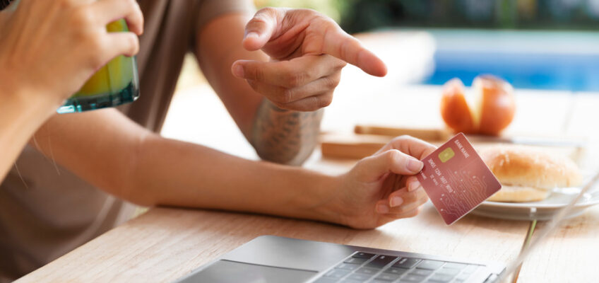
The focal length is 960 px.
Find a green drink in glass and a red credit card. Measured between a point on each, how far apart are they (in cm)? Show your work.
Green drink in glass: at (107, 83), depth ~ 78.0 cm
Red credit card: at (456, 179), depth ~ 83.7 cm
Offset in the image plane ~ 30.4 cm
Depth offset = 83.7 - 78.0 = 5.7 cm
Total distance = sqrt(offset in the image plane**2 + depth offset**2) = sqrt(30.4**2 + 5.7**2) = 30.9 cm
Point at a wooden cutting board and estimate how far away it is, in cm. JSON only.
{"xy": [384, 134], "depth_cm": 129.5}
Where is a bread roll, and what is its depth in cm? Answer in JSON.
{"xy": [529, 172], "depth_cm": 95.9}
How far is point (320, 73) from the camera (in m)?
0.873
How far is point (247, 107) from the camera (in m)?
1.222
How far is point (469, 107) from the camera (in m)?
1.313
